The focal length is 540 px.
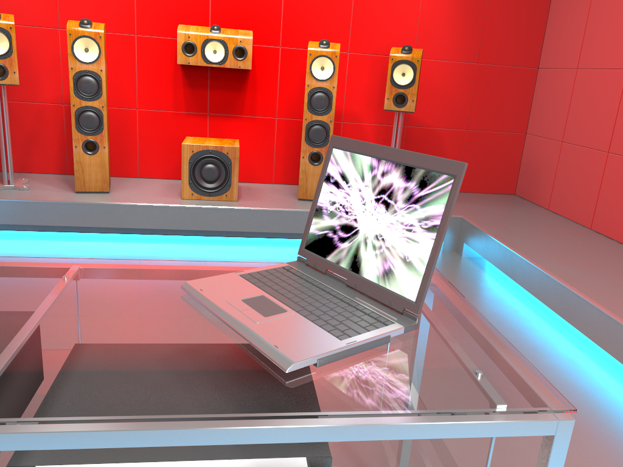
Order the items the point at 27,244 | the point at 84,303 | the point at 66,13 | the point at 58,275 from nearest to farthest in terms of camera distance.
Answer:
1. the point at 84,303
2. the point at 58,275
3. the point at 27,244
4. the point at 66,13

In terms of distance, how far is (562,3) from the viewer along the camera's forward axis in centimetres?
389

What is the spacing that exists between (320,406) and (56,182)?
139 inches

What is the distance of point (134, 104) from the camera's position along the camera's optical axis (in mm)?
3848

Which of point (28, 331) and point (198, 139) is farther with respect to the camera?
point (198, 139)

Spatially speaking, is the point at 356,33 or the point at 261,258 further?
the point at 356,33

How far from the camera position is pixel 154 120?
3.90 m

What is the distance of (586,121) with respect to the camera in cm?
358

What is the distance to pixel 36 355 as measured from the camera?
2.47 feet

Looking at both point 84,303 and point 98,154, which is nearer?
point 84,303

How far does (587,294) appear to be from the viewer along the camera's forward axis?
238cm

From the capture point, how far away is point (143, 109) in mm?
3866

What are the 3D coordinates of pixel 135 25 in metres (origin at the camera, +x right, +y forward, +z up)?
(-1.21, 3.70, 1.43)

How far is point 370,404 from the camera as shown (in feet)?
2.29

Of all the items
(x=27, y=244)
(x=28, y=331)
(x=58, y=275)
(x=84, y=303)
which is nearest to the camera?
(x=28, y=331)

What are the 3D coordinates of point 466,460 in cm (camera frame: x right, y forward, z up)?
(47, 164, -69)

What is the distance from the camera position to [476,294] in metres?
2.95

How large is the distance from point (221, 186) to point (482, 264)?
5.73 feet

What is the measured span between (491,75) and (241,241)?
7.57 ft

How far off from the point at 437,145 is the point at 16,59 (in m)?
2.94

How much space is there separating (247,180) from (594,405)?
2.82 meters

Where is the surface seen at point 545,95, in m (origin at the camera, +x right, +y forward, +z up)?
(1.76, 4.06, 1.04)

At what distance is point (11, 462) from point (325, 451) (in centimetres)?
42
